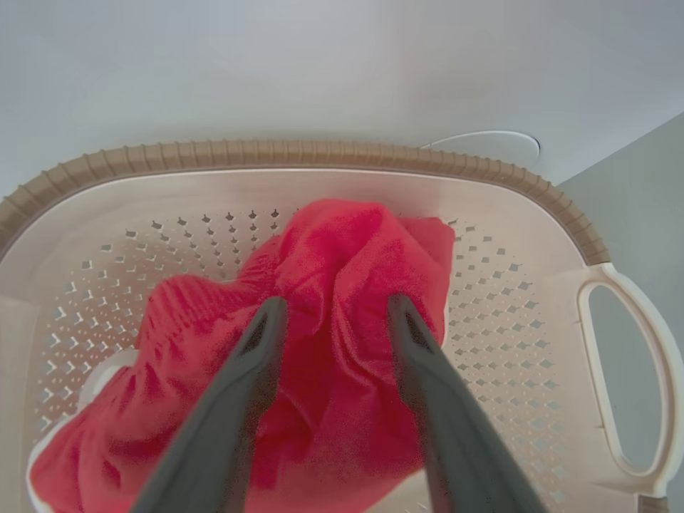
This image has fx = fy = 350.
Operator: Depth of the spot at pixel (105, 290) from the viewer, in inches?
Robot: About 8 inches.
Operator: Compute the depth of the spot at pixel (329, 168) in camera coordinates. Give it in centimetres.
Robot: About 19 centimetres.
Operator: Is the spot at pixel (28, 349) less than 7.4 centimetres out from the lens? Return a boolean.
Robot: False
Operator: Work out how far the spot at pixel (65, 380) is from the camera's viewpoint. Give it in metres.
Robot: About 0.17 metres.
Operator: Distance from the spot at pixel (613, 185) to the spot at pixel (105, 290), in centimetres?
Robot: About 59 centimetres.
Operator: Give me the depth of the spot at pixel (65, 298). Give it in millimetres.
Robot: About 175 millimetres.
